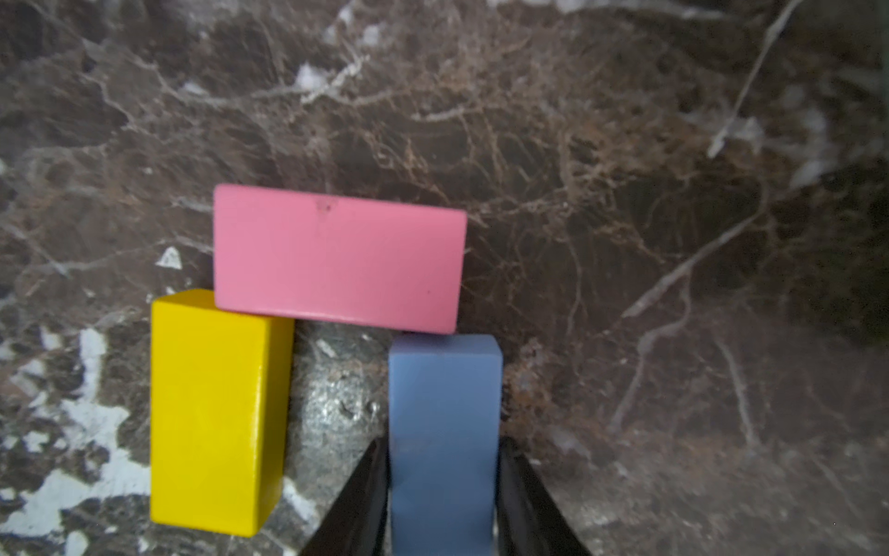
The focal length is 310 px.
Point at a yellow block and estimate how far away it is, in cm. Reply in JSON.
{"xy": [220, 356], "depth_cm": 7.9}
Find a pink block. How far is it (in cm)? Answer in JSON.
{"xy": [316, 257], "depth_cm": 7.5}
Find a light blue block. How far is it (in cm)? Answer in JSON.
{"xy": [446, 371], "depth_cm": 7.9}
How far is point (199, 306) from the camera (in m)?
0.08
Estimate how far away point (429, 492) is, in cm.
8.3
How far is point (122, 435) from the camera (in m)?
0.10
